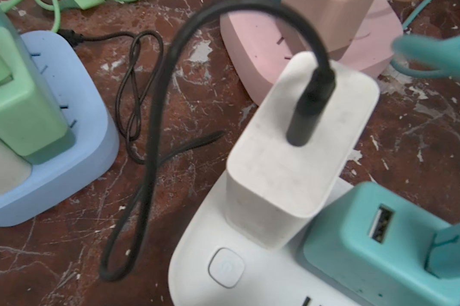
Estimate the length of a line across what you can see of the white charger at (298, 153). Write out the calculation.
Real size: about 3.2 cm
Opposite edges: (246, 126), (339, 174)
Size in pixels = sqrt((339 - 246)^2 + (174 - 126)^2) = 105 px
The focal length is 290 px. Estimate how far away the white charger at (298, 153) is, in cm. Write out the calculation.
Distance from the camera = focal length * real size / size in pixels = 290 * 3.2 / 105 = 8.8 cm
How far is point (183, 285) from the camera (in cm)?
13.6
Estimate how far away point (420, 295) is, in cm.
9.0
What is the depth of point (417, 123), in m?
0.190
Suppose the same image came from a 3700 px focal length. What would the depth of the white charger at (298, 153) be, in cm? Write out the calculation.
Distance from the camera = focal length * real size / size in pixels = 3700 * 3.2 / 105 = 112.8 cm
